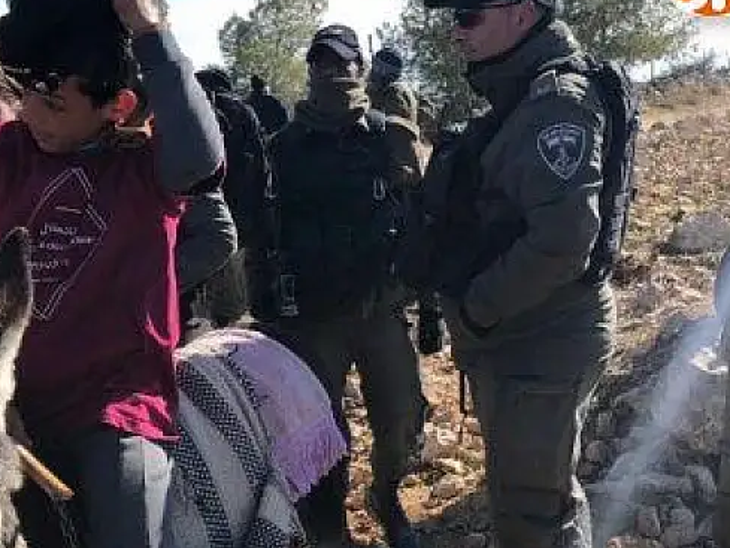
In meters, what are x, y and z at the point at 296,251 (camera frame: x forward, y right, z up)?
(5.27, -0.39, 0.12)

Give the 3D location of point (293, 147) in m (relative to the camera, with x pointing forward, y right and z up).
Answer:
(5.50, -0.42, 0.73)

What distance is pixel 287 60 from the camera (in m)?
53.8

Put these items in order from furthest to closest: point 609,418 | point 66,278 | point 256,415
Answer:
1. point 609,418
2. point 256,415
3. point 66,278

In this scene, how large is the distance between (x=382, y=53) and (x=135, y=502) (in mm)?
5495

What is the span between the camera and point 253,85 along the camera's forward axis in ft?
24.3

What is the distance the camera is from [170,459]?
8.40ft

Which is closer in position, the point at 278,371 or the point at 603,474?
the point at 278,371

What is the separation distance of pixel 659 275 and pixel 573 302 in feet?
19.6

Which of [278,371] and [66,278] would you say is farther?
[278,371]

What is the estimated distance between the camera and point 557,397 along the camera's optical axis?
369 centimetres

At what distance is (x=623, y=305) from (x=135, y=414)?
7.10 m

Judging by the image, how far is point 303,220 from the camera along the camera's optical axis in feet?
17.5

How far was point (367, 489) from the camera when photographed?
5991mm

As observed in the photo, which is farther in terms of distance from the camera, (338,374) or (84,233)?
(338,374)

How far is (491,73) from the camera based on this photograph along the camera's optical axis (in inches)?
151

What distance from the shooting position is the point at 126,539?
2.20 m

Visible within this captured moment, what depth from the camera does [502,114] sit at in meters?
3.86

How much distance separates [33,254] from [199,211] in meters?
1.01

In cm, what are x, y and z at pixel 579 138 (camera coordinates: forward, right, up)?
(351, 78, 49)

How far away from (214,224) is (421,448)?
353 cm

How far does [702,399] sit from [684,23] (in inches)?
1698

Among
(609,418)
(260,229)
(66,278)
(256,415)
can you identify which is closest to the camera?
(66,278)
